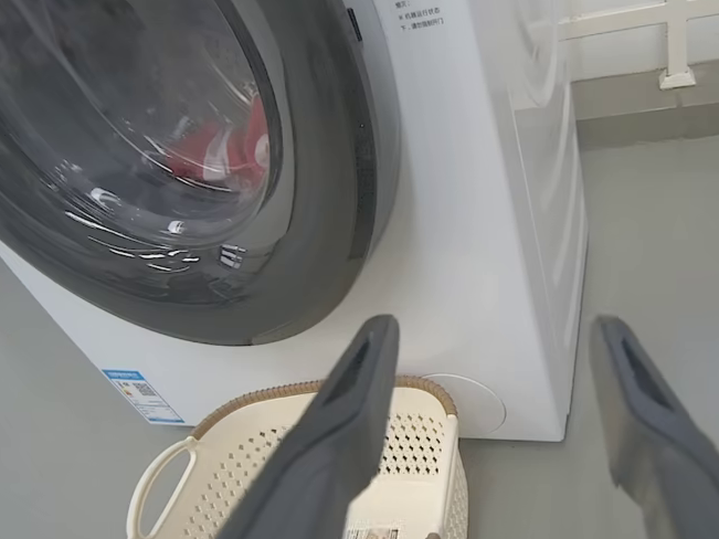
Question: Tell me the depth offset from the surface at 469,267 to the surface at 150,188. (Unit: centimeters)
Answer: The surface at 150,188 sits 15.5cm further back.

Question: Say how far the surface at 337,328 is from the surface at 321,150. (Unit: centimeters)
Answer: The distance is about 22.2cm.

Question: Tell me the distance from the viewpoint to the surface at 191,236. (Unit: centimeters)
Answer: Looks like 53.1cm.

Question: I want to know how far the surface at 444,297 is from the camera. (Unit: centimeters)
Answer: I'd say 45.9cm.

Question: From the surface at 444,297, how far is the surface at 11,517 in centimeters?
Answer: About 67.6cm apart.

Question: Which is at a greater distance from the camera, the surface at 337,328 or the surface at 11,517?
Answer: The surface at 11,517 is deeper.

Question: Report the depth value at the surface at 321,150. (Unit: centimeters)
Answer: That's 36.1cm.

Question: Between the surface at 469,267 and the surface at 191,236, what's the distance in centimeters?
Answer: It's about 26.0cm.

